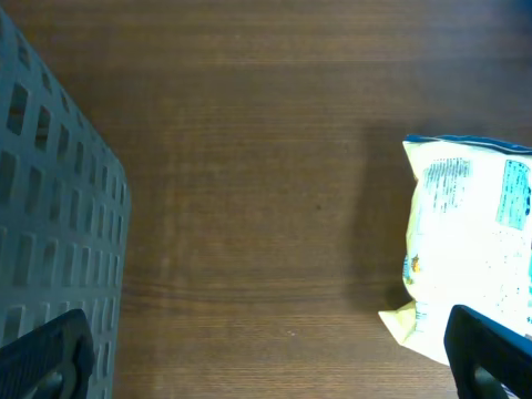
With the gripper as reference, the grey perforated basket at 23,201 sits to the left.
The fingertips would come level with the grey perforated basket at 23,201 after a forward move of 9.5 cm.
